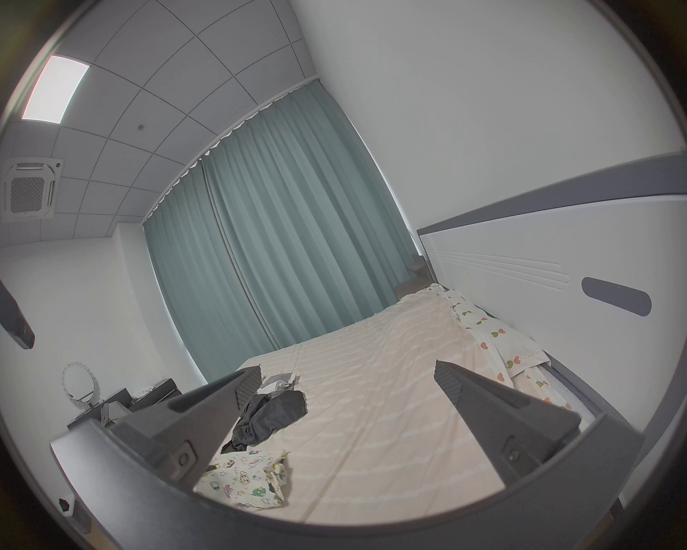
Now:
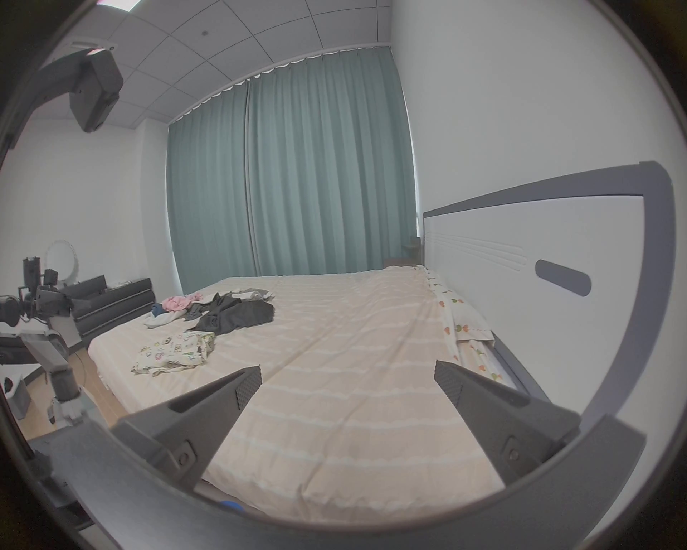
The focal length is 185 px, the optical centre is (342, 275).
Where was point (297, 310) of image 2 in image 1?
[328, 390]
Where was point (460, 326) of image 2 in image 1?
[511, 360]
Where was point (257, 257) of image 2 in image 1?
[268, 329]
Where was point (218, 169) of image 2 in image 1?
[202, 255]
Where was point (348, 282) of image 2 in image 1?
[369, 332]
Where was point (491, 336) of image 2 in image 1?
[545, 358]
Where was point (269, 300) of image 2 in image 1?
[296, 383]
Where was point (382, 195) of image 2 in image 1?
[368, 226]
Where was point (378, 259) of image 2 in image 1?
[388, 291]
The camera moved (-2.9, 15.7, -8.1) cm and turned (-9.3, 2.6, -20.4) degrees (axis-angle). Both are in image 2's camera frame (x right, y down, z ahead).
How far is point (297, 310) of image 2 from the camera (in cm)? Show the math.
Match in image 1: (328, 390)
Lens distortion: too large to triangulate
Depth by eye ≈ 89.7 cm
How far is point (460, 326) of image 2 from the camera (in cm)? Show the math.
Match in image 1: (511, 360)
Lens distortion: too large to triangulate
Depth by eye ≈ 52.2 cm
